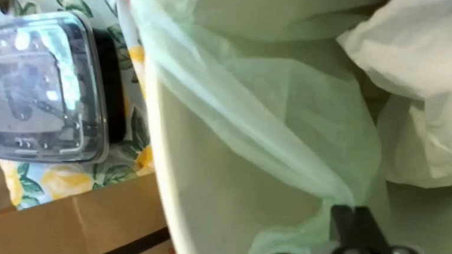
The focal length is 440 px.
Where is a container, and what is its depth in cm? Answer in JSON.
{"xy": [37, 62], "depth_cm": 43.8}
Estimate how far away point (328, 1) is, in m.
0.210
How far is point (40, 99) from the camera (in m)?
0.447
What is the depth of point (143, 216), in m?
0.420
